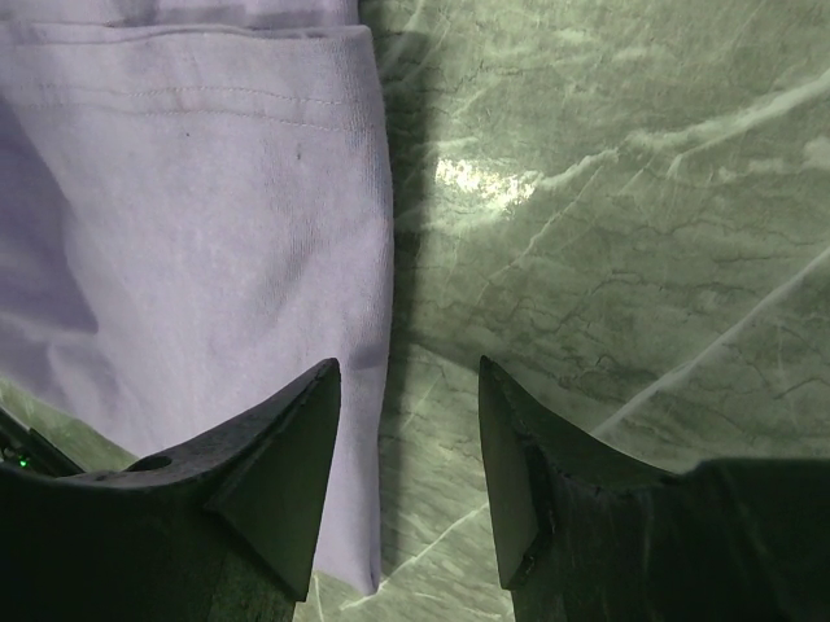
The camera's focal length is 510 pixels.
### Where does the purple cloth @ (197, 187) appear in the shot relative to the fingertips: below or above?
above

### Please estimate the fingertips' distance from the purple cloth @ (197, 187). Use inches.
4 in

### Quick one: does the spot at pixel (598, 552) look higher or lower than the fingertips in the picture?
lower

